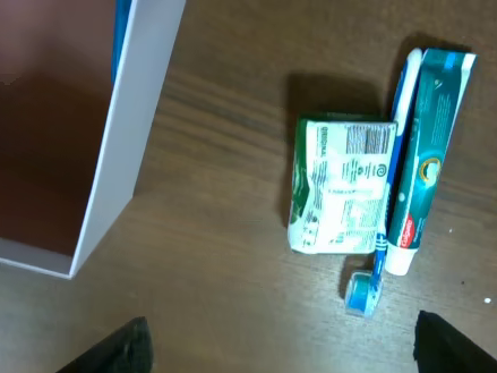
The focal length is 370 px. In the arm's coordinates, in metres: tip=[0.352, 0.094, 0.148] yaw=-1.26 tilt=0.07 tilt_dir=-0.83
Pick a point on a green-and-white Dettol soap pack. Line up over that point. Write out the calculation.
Green-and-white Dettol soap pack: at (345, 142)
Going straight down, the gripper lands at: (256, 163)
Gap right in the picture ~ 0.050 m
Gap up in the picture ~ 0.021 m
Picture right, in the arm's axes = (cos(yaw), sin(yaw)) = (cos(-1.26), sin(-1.26)) = (0.306, -0.952)
Picture up, in the arm's axes = (-sin(yaw), cos(yaw)) = (0.952, 0.306)
Move = gap right * picture right + gap up * picture up = 0.050 * (0.306, -0.952) + 0.021 * (0.952, 0.306) = (0.035, -0.041) m
Goal = tip + move = (0.352, 0.094) + (0.035, -0.041) = (0.387, 0.053) m
Distance to move = sqrt(0.035**2 + (-0.041)**2) = 0.054 m
Already lined up (within 0.02 m)? 0.054 >= 0.02, so no
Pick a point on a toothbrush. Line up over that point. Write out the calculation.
Toothbrush: at (366, 282)
Going straight down, the gripper lands at: (256, 163)
Gap right in the picture ~ 0.078 m
Gap up in the picture ~ -0.088 m
Picture right, in the arm's axes = (cos(yaw), sin(yaw)) = (cos(-1.26), sin(-1.26)) = (0.306, -0.952)
Picture up, in the arm's axes = (-sin(yaw), cos(yaw)) = (0.952, 0.306)
Move = gap right * picture right + gap up * picture up = 0.078 * (0.306, -0.952) + (-0.088) * (0.952, 0.306) = (-0.060, -0.101) m
Goal = tip + move = (0.352, 0.094) + (-0.060, -0.101) = (0.292, -0.007) m
Distance to move = sqrt((-0.060)**2 + (-0.101)**2) = 0.117 m
Already lined up (within 0.02 m)? 0.117 >= 0.02, so no
